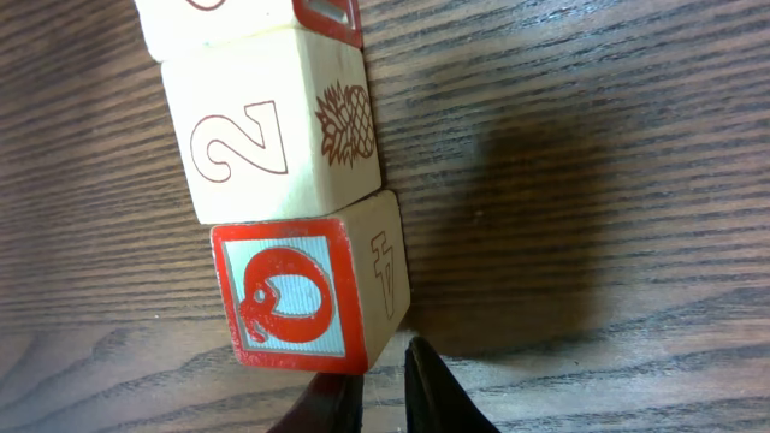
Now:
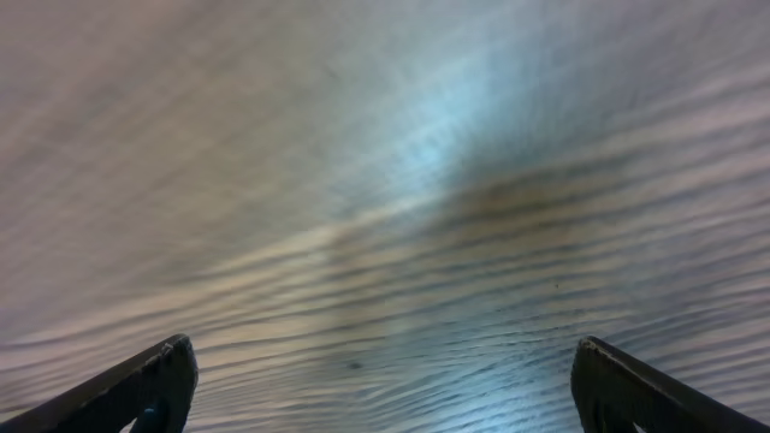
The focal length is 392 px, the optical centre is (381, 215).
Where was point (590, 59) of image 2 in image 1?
out of view
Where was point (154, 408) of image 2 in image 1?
on the gripper
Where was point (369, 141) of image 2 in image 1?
out of view
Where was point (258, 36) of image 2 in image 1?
out of view
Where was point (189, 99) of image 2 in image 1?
out of view
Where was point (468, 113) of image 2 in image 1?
out of view
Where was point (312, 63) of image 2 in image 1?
out of view
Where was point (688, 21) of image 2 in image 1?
out of view
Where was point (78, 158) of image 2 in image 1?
out of view
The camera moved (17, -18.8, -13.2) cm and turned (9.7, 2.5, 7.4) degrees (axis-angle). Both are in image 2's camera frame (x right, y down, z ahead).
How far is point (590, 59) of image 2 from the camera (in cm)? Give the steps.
Match in image 1: out of view, so can't triangulate
Depth ≈ 13.2 cm
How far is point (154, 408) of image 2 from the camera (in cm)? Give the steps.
Match in image 1: it moves with the camera, so can't triangulate
Depth ≈ 8.0 cm
